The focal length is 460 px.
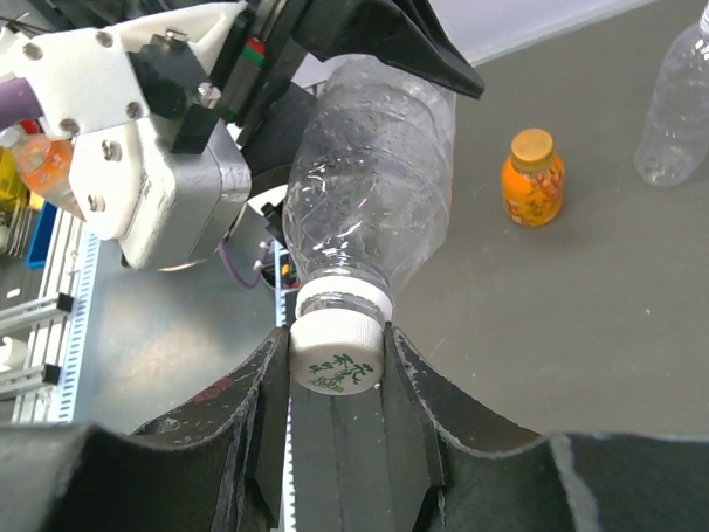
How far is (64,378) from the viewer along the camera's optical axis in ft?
2.260

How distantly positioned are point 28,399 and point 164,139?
31.04 inches

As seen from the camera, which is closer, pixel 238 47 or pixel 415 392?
pixel 415 392

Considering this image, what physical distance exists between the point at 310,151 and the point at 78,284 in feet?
2.446

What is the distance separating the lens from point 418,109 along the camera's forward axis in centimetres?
19.0

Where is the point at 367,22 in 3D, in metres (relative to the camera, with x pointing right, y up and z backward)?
(0.004, 0.077, -0.146)

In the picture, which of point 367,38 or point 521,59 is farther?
point 521,59

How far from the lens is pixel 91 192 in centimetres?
12.4

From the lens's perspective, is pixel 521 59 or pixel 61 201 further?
pixel 61 201

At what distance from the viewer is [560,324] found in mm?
483

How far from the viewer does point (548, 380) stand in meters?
0.466

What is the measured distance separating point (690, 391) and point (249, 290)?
513 millimetres

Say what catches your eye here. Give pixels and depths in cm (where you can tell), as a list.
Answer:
- clear ribbed bottle (376, 175)
- squat orange bottle (532, 178): 46.4 cm

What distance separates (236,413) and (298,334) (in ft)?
0.170

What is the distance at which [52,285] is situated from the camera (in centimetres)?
78.5

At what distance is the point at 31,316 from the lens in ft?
2.409

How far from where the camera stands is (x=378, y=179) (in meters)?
0.164

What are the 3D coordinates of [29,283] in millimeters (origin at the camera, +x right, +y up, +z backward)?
(-1447, -78, -2008)
